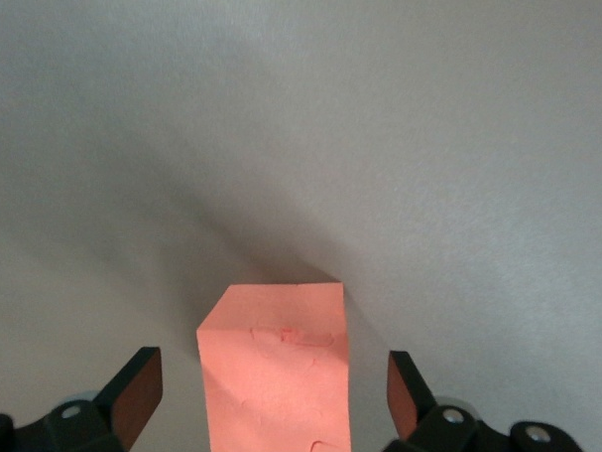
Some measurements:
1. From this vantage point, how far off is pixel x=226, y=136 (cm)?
The camera is 19.2 centimeters from pixel x=226, y=136.
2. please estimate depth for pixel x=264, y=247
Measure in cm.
20.1 centimeters, roughly.
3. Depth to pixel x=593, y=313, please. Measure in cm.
19.5 centimeters or so.
